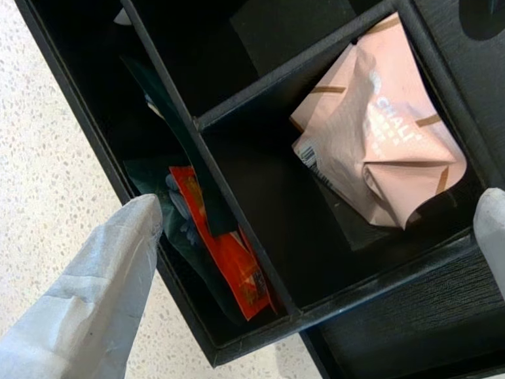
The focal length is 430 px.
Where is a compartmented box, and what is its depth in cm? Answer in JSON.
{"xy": [240, 48], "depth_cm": 20.7}
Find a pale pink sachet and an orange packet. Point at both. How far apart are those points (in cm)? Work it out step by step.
Pale pink sachet: pixel (376, 145), depth: about 14.6 cm
Orange packet: pixel (228, 250), depth: about 16.1 cm
Gap in the image plane: about 6.4 cm
Depth gap = 16.1 - 14.6 = 1.5 cm
Distance = sqrt(gap in the image plane^2 + depth gap^2) = sqrt(6.4^2 + 1.5^2) = 6.6 cm
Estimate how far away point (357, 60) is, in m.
0.145
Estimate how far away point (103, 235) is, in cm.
11.3
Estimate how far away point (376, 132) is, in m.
0.145
